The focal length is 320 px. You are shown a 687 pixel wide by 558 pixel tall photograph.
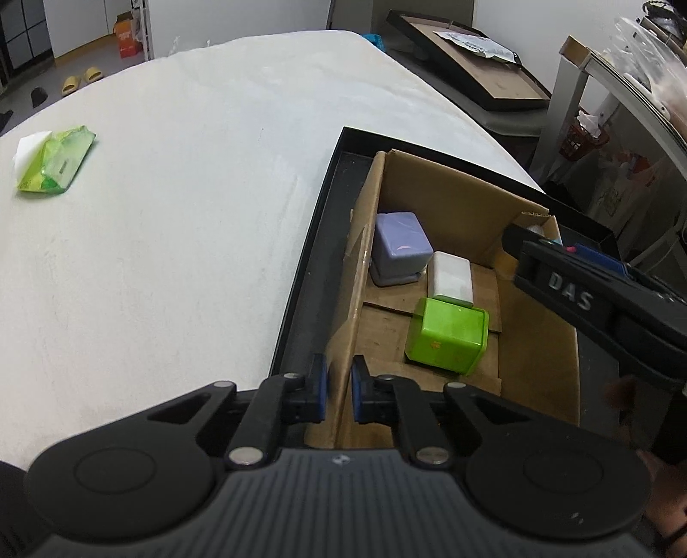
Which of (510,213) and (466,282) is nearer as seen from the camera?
(510,213)

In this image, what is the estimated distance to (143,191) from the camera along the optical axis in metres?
0.265

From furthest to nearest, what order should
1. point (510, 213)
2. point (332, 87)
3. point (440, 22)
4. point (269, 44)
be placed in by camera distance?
point (440, 22) > point (269, 44) > point (332, 87) > point (510, 213)

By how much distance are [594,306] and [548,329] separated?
9.9cm

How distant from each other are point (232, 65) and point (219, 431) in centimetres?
53.0

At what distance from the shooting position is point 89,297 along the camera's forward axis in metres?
0.207

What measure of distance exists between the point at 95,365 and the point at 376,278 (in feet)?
0.753

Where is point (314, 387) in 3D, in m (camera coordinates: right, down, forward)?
(-0.008, 0.035, 0.105)

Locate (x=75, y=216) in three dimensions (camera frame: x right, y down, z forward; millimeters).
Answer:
(-272, -72, 239)

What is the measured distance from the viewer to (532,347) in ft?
0.634

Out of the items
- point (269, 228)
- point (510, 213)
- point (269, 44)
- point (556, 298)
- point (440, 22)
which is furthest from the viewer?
point (440, 22)

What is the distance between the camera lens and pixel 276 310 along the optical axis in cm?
23.3

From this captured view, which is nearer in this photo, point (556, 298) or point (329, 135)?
point (556, 298)

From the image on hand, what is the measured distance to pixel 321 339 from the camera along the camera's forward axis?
229 mm

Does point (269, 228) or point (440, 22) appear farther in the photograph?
point (440, 22)

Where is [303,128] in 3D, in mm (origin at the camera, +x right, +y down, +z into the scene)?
(-42, -185, 341)

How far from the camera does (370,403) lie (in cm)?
9.5

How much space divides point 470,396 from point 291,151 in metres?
0.305

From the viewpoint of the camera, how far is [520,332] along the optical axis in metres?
0.216

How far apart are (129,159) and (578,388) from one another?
44.9 cm

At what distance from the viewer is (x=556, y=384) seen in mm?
158

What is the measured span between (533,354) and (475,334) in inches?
1.88

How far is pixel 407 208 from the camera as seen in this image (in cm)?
23.6
